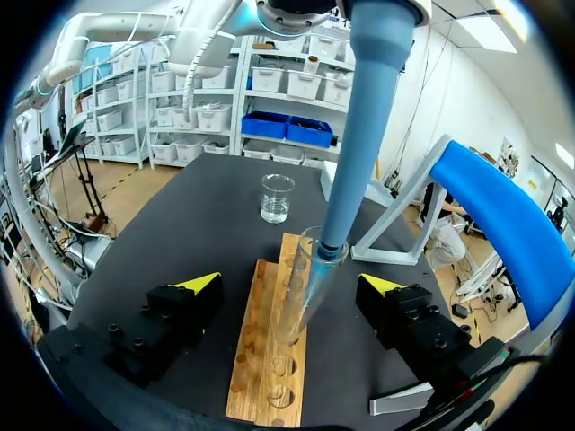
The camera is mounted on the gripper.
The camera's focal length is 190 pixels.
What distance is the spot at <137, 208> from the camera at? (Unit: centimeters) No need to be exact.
134 cm
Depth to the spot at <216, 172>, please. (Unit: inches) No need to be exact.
21 in
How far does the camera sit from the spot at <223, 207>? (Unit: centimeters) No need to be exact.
40 cm
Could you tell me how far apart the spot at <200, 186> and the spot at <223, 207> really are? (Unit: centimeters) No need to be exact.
12 cm
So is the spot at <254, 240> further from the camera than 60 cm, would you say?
Nope
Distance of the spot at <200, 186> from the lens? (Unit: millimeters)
455 mm
